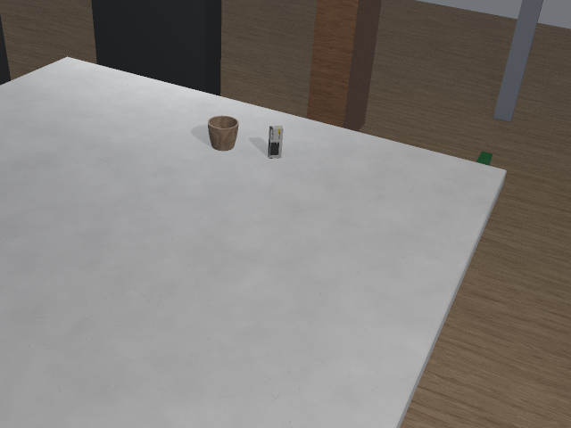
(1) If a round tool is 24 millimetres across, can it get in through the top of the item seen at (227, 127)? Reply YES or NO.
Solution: YES
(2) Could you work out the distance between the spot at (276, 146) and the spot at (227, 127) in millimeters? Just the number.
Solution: 94
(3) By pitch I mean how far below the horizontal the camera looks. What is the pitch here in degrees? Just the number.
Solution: 33
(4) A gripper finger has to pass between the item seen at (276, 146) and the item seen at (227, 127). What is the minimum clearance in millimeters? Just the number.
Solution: 53
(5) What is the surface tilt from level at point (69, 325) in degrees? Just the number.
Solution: 0
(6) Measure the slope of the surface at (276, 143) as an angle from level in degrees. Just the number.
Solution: 90
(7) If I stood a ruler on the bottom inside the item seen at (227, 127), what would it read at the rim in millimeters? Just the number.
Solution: 36
